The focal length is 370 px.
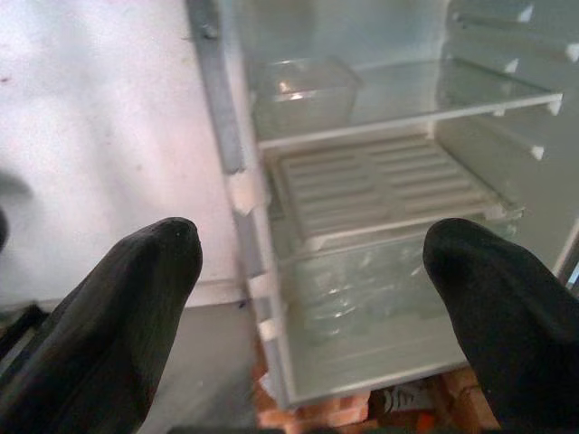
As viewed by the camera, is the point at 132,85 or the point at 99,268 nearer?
the point at 99,268

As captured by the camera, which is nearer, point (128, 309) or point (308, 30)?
point (128, 309)

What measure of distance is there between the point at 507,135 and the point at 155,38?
591 millimetres

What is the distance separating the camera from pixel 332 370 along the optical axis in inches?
24.38

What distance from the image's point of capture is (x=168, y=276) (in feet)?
0.27

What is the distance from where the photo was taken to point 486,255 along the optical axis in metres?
0.08

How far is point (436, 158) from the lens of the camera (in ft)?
2.07

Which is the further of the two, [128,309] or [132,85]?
[132,85]

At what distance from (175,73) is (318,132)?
39.6cm

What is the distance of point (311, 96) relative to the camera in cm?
39.4

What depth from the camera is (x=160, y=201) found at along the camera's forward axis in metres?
0.85

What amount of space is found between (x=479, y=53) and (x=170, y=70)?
0.52m

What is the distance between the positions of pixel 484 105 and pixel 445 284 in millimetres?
408

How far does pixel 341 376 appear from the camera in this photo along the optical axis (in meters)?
0.61

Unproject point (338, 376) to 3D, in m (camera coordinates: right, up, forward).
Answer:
(0.079, -0.265, 0.611)

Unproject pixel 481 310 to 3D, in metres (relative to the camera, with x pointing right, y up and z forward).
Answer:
(0.041, -0.020, 0.078)

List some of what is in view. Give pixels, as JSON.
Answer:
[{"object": "clear tray", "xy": [303, 89]}]

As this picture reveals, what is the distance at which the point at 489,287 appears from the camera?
75 mm
